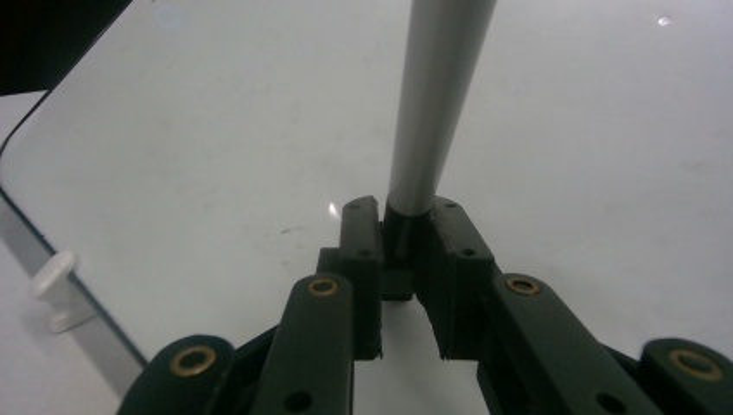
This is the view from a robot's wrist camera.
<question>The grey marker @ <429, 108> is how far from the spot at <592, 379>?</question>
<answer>Approx. 0.047 metres</answer>
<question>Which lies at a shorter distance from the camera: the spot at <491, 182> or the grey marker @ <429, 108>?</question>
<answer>The grey marker @ <429, 108></answer>
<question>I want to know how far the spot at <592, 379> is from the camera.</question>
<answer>Approx. 0.049 metres</answer>
